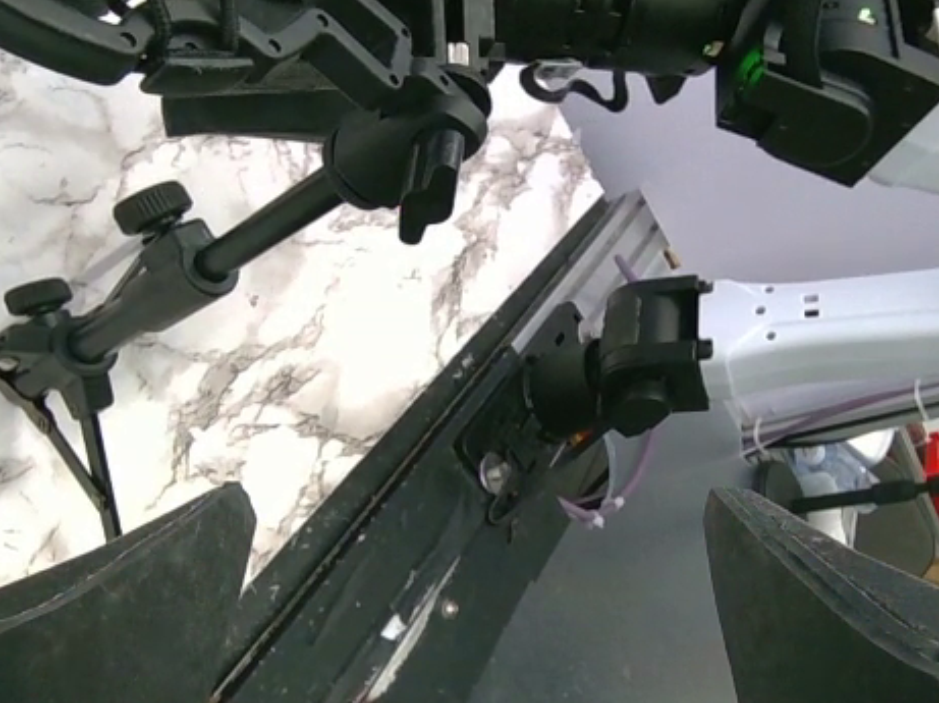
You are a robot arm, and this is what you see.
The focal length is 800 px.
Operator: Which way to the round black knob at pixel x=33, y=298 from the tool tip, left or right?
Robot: left
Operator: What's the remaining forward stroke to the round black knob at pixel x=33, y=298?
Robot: approximately 134 mm
